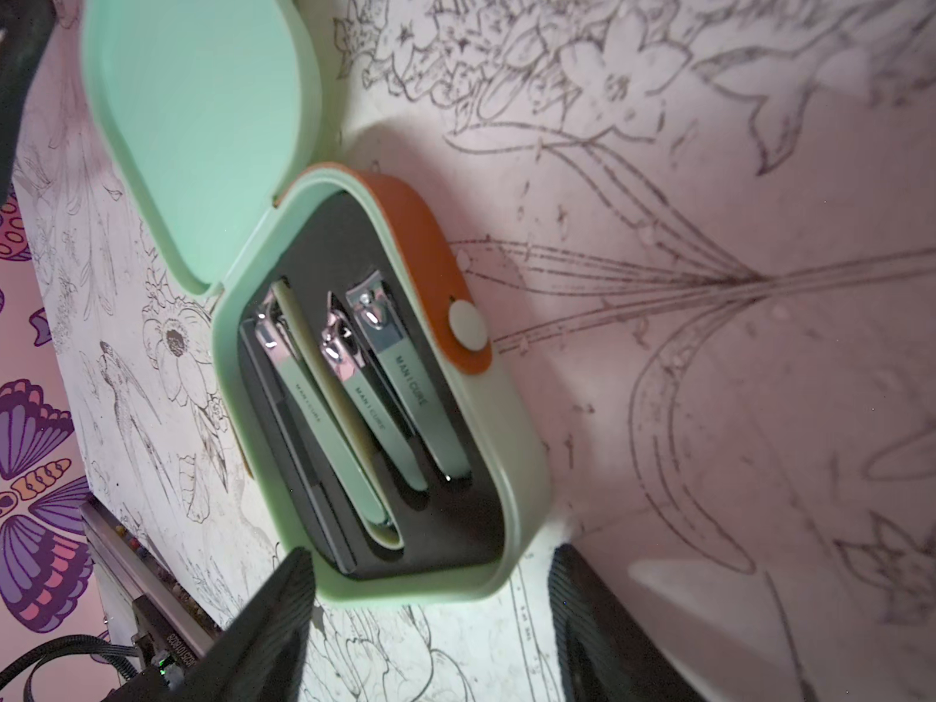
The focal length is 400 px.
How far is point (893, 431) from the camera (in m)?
0.060
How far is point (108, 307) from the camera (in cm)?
28.5
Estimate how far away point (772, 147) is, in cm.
6.2
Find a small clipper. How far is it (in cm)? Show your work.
Pixel: (376, 316)
Edges: (361, 284), (454, 478)
Apparent span = √((454 - 361)² + (478 - 284)²) = 215 px
Actual span ≈ 5.3 cm
Distance = focal length · actual span / apparent span = 400 · 5.3 / 215 = 9.9 cm
